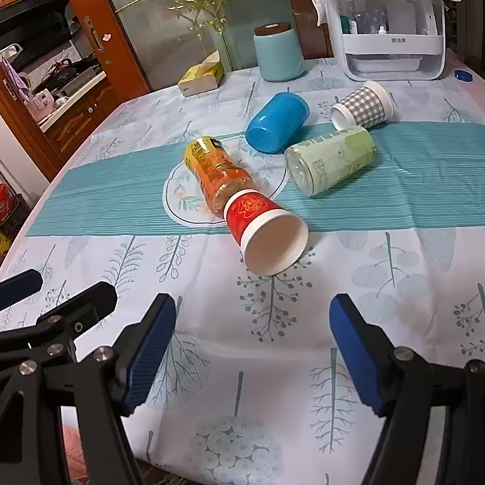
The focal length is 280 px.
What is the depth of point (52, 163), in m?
1.19
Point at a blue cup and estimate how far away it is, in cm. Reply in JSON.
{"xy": [270, 131], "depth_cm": 38.5}
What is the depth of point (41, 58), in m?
1.41
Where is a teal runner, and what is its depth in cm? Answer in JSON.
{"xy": [432, 175], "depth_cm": 31.6}
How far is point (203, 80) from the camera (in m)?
0.65
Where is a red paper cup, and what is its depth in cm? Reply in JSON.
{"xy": [270, 236], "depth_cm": 26.4}
